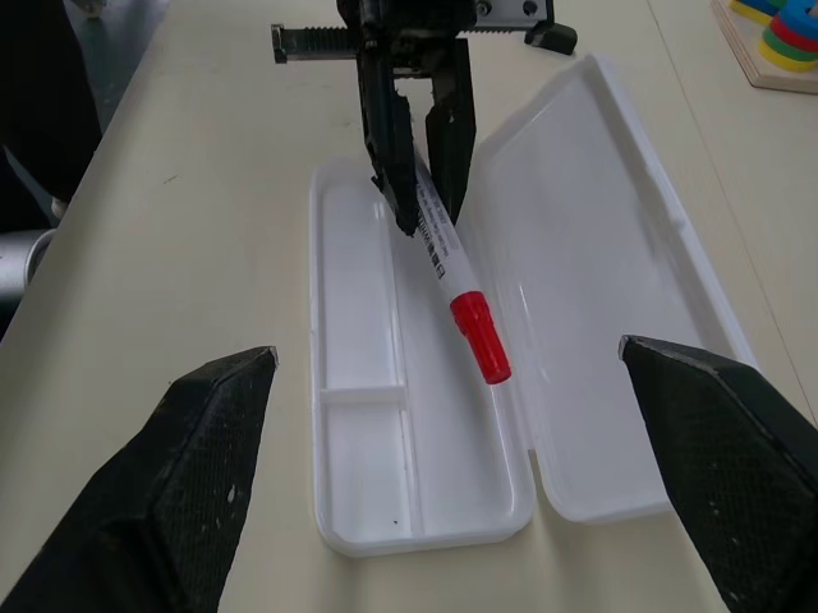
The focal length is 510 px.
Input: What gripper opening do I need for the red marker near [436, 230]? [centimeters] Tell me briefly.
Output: The red marker near [436, 230] measures 1.4 cm across.
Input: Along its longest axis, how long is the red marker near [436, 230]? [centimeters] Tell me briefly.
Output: Measured end to end, the red marker near [436, 230] is approximately 8.4 cm.
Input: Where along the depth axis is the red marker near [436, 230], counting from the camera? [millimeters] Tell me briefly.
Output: The camera sees the red marker near [436, 230] at a depth of 194 mm.
